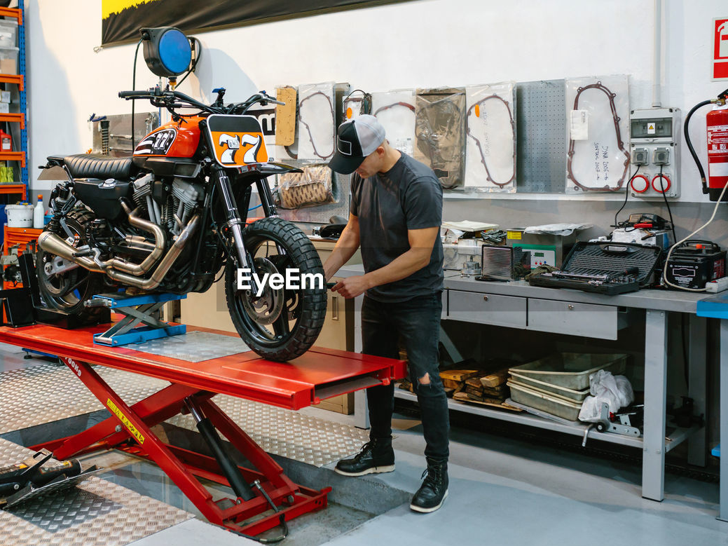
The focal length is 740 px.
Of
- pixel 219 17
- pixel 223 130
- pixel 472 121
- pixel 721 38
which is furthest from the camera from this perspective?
pixel 219 17

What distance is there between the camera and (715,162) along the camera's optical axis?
130 inches

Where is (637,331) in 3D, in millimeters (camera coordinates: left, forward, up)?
(-1348, 3696, -287)

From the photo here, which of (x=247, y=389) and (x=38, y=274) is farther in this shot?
(x=38, y=274)

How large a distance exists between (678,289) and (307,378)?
174 cm

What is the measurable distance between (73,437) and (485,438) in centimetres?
207

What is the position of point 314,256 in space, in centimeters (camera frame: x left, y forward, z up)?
(17, 260, 6)

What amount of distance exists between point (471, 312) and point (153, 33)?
75.0 inches

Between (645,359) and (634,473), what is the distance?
25.7 inches

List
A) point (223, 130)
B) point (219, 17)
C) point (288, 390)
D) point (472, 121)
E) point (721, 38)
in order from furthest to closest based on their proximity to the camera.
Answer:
point (219, 17) → point (472, 121) → point (721, 38) → point (223, 130) → point (288, 390)

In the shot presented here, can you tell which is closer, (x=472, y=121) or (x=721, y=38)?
(x=721, y=38)

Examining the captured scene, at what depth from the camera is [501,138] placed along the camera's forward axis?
13.1 ft

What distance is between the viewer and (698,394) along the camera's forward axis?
355 centimetres

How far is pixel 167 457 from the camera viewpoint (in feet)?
9.47

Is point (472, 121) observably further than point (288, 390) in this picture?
Yes

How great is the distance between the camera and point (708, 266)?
319 centimetres

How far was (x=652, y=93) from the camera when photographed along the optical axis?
11.7 feet

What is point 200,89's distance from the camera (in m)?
5.55

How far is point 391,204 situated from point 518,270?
94 centimetres

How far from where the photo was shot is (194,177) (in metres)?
2.90

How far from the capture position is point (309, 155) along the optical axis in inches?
191

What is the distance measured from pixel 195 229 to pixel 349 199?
6.37 feet

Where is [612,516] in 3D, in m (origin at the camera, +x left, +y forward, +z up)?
(-0.99, 2.97, -0.97)
